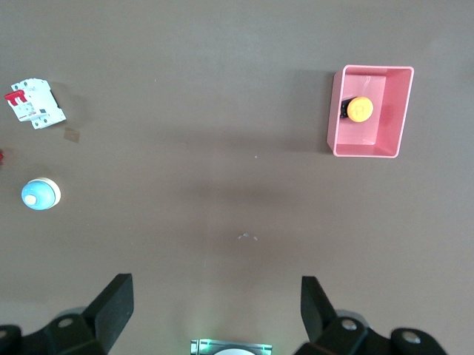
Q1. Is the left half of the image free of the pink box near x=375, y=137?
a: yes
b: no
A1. a

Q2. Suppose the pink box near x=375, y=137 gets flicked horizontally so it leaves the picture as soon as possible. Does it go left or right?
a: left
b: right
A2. b

